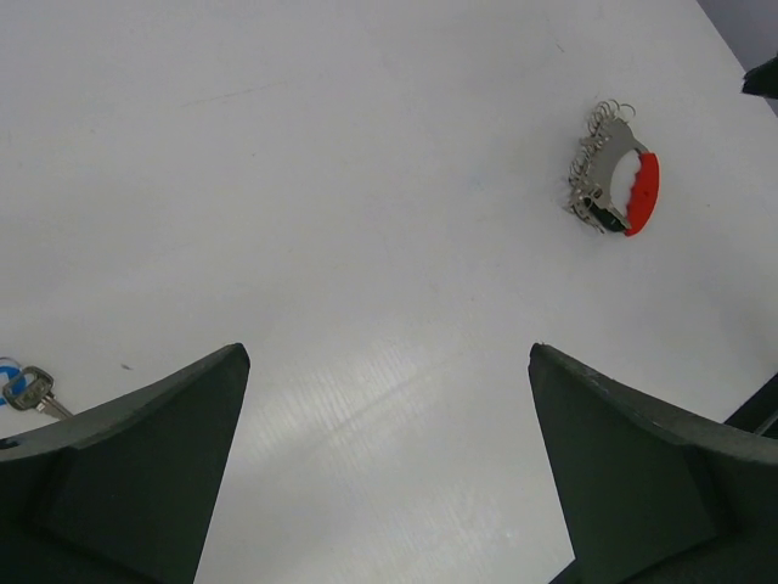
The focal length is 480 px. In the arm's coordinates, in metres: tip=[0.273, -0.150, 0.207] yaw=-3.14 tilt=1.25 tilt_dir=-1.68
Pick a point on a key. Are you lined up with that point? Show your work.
Key: pixel (37, 398)
Spot straight below the gripper: (299, 416)
Error right in the picture ≈ -0.156 m
Error up in the picture ≈ 0.004 m
Picture right, in the arm's axes = (cos(yaw), sin(yaw)) = (cos(-3.14), sin(-3.14)) = (-1.000, -0.002)
Picture up, in the arm's axes = (-sin(yaw), cos(yaw)) = (0.002, -1.000)
Move = error right × picture right + error up × picture up = -0.156 × (-1.000, -0.002) + 0.004 × (0.002, -1.000) = (0.156, -0.004) m
New position = tip + move = (0.273, -0.150) + (0.156, -0.004) = (0.429, -0.154) m
Distance to move = √(0.156² + (-0.004)²) = 0.156 m
Lined up (within 0.02 m)? 0.156 ≥ 0.02, so no
